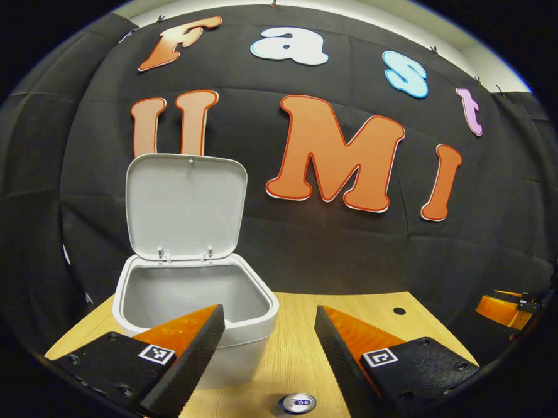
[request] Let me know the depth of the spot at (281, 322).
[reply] 21.1 inches.
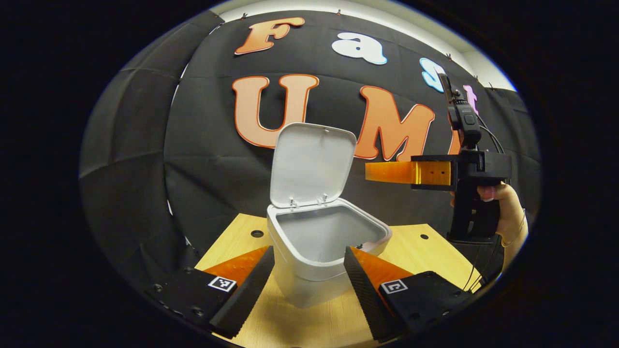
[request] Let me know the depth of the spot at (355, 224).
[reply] 15.1 inches.
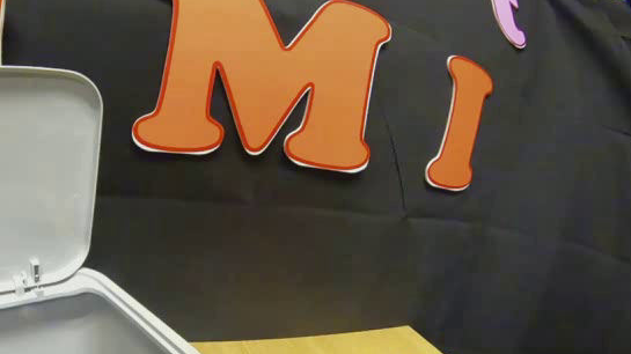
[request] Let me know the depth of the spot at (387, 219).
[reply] 27.6 inches.
